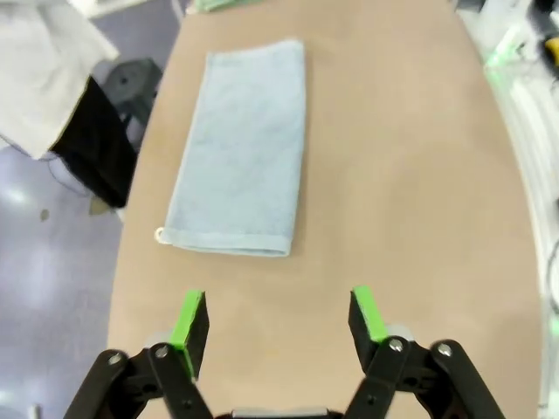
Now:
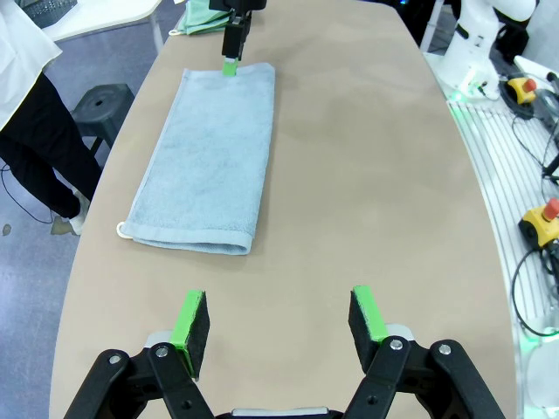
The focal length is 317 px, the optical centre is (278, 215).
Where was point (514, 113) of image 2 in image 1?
[553, 77]
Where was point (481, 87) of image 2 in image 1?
[519, 49]
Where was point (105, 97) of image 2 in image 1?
[129, 74]
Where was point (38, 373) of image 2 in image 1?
[89, 351]
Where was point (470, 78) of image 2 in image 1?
[507, 40]
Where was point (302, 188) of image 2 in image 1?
[340, 183]
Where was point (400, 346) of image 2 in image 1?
on the gripper
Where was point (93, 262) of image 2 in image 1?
[137, 270]
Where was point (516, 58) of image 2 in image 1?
[552, 14]
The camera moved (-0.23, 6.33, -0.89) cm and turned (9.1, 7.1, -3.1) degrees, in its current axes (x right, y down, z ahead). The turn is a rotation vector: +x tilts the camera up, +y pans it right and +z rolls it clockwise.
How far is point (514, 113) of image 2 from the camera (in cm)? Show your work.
Same point in image 1: (553, 77)
Lens distortion: too large to triangulate
Depth ≈ 74.6 cm
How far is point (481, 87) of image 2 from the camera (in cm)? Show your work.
Same point in image 1: (519, 49)
Lens distortion: too large to triangulate
Depth ≈ 70.9 cm
